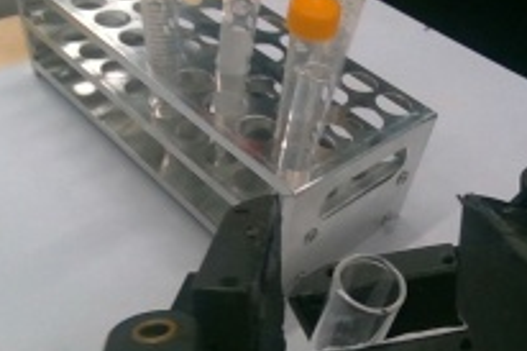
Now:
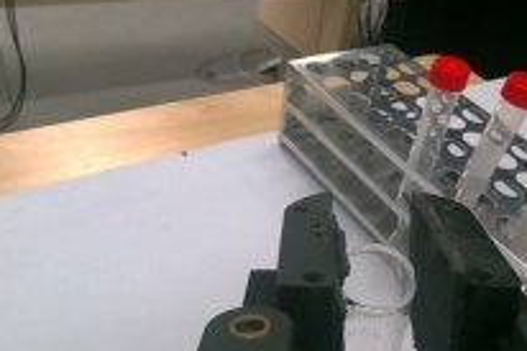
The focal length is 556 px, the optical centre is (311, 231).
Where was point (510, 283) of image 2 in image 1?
on the gripper
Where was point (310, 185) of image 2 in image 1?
[71, 118]
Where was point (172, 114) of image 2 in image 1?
out of view
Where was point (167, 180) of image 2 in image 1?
out of view
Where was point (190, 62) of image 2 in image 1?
hidden
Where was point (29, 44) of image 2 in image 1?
out of view
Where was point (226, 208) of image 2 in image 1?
out of view
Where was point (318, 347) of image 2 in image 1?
on the gripper
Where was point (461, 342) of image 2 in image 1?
on the gripper
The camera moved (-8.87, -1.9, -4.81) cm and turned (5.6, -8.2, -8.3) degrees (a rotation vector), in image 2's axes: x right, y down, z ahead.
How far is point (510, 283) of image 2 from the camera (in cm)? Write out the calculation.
In image 1: it moves with the camera, so can't triangulate
Estimated depth ≈ 7.7 cm
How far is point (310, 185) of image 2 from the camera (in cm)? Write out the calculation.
In image 1: (71, 118)
Lens distortion: small
Without the rotation = (71, 118) rotated by (-5.6, 8.2, 8.3) degrees = (177, 152)
Disparity in x = 177 - 310 = -133 px
Pixels from centre = 177 - 311 = -134 px
Depth = (focal length * move right - pixels from centre * move ahead) / disparity = (556 * (-8.87) - (-134) * (-4.81)) / (-133) = (-4931.72 - 644.54) / (-133) = -5576.26 / (-133) = 41.9 cm
